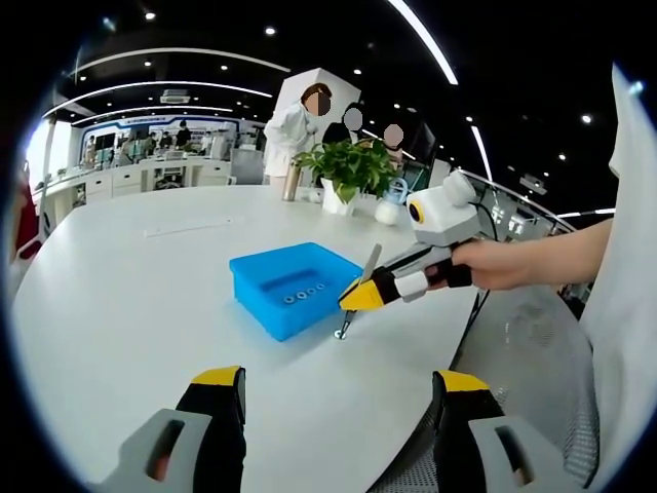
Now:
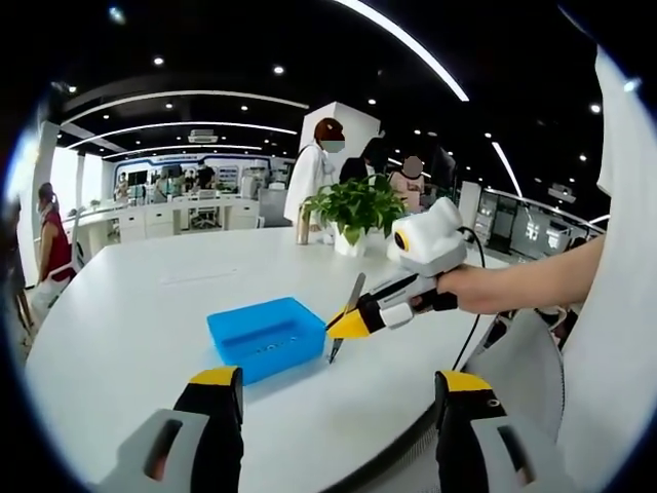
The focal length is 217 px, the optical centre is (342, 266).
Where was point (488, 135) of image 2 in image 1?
[469, 118]
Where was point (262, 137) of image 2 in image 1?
[235, 98]
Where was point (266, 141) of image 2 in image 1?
[238, 103]
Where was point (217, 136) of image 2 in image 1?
[189, 96]
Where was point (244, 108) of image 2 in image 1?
[224, 68]
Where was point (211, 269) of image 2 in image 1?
[201, 220]
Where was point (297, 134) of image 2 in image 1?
[272, 97]
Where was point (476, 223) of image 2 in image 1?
hidden
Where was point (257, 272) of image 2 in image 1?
[253, 224]
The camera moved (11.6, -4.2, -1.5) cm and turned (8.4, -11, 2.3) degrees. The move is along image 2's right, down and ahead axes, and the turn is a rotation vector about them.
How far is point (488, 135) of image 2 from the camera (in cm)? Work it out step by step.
Match in image 1: (469, 118)
Lens distortion: too large to triangulate
Depth by eye ≈ 252.1 cm
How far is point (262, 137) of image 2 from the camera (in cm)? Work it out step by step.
Match in image 1: (235, 98)
Lens distortion: too large to triangulate
Depth by eye ≈ 468.5 cm
